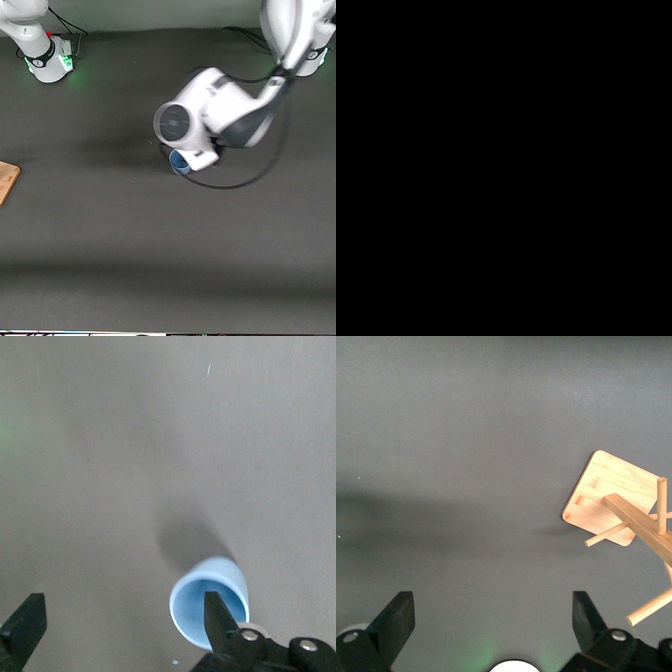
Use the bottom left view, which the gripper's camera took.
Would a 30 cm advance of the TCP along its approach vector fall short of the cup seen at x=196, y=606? No.
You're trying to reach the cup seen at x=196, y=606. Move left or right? Right.
